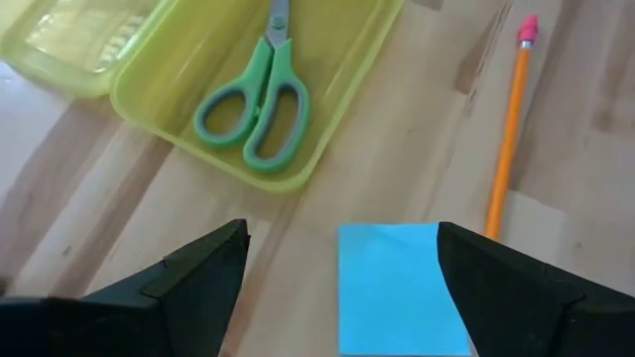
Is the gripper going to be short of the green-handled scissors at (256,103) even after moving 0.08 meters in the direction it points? yes
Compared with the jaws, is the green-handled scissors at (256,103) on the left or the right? left
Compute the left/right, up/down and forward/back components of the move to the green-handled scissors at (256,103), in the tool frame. left by 0.055 meters, up by 0.029 meters, forward by 0.136 meters
